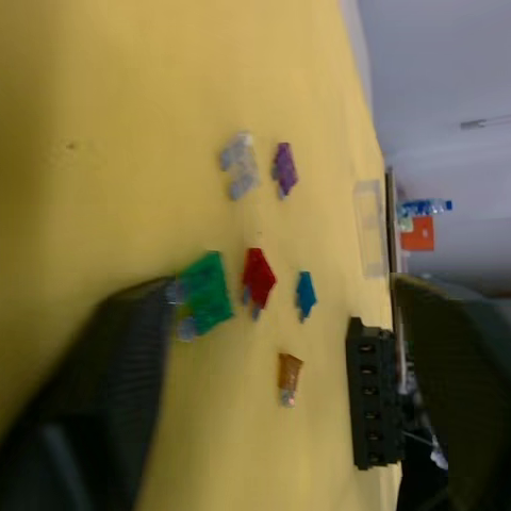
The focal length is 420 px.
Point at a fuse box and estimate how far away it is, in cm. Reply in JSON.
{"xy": [372, 396], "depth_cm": 28.8}
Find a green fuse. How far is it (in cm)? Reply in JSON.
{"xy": [205, 294], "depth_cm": 11.0}
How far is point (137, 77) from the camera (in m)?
0.098
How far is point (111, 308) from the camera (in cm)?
7.7
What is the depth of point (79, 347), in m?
0.069
